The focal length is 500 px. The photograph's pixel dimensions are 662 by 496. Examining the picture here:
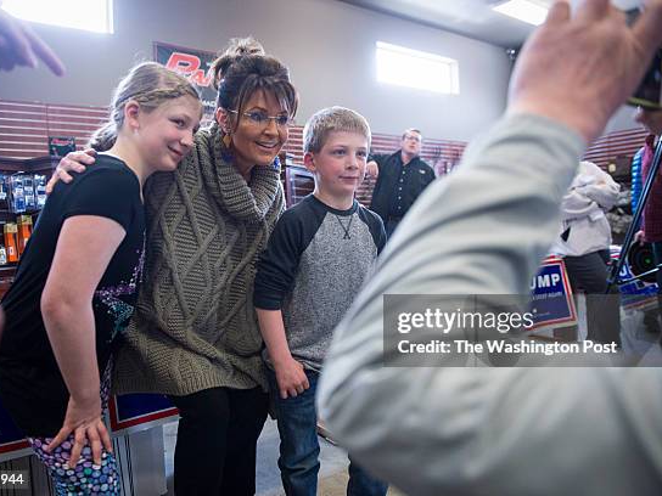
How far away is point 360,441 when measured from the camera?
0.35 metres

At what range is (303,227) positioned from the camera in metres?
1.63

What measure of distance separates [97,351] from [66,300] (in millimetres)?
297

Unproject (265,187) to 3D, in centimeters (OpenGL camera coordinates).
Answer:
(-22, 20, -169)

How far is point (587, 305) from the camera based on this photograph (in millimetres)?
3581

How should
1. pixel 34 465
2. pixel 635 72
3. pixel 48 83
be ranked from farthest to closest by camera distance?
pixel 48 83, pixel 34 465, pixel 635 72

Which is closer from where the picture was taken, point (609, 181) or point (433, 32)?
point (609, 181)

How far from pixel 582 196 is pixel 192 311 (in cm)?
350

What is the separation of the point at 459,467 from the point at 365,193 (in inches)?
297

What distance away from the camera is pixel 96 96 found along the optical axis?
17.7 ft

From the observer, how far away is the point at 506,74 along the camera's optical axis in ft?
32.0

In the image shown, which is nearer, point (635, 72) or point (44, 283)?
point (635, 72)

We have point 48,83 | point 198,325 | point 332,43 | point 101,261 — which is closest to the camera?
point 101,261

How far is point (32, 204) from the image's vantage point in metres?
4.40

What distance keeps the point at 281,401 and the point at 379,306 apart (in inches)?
52.5

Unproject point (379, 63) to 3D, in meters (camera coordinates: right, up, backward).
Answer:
(0.76, 2.93, -7.92)

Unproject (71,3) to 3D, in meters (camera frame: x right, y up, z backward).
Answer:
(-2.75, 2.60, -5.19)

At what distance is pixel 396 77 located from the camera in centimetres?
819

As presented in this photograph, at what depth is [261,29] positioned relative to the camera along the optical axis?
6588 mm

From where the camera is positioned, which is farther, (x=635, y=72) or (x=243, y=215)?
(x=243, y=215)

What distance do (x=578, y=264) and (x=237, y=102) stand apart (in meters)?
3.29

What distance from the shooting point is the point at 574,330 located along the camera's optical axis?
358 centimetres

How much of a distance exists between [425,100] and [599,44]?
8592 millimetres
